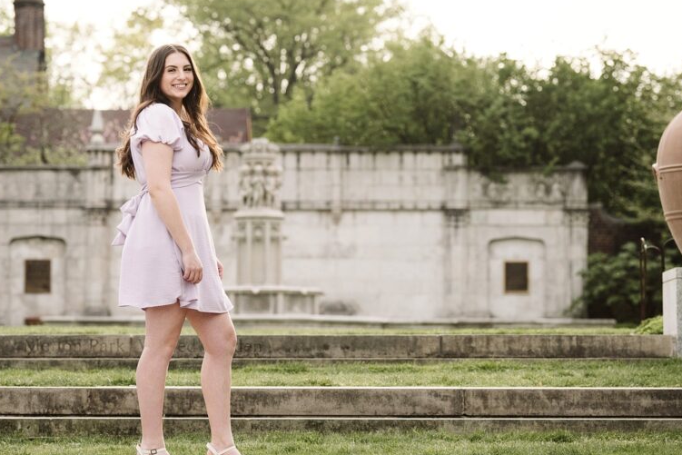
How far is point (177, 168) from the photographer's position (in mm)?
6856

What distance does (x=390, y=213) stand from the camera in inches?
1232

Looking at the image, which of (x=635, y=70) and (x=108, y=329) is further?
(x=635, y=70)

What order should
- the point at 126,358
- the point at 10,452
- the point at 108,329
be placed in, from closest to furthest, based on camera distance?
the point at 10,452, the point at 126,358, the point at 108,329

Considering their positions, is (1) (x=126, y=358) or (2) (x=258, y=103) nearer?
(1) (x=126, y=358)

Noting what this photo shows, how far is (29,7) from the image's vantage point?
50.6 metres

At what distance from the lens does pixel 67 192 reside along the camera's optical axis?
31.3m

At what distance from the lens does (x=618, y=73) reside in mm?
33349

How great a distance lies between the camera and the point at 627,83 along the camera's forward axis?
1308 inches

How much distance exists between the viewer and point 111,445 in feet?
27.1

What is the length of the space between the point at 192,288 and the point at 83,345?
5.15 meters

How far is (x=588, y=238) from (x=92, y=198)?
12.3 metres

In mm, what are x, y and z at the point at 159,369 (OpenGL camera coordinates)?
(-966, -753, -6680)

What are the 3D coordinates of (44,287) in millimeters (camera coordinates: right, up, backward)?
(-7431, -1505, -31441)

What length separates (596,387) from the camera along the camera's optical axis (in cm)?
953

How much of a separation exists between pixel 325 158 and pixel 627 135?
7879 mm

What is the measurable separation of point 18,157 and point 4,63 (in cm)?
386

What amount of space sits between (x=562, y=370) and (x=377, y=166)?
67.4 ft

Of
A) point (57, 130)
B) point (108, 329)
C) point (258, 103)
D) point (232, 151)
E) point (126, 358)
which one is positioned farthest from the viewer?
point (258, 103)

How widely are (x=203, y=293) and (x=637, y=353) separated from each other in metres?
6.23

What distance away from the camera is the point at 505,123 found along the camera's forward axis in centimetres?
3217

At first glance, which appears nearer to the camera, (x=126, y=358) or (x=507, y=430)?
(x=507, y=430)

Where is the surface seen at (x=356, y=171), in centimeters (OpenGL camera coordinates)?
(38, 139, -3118)
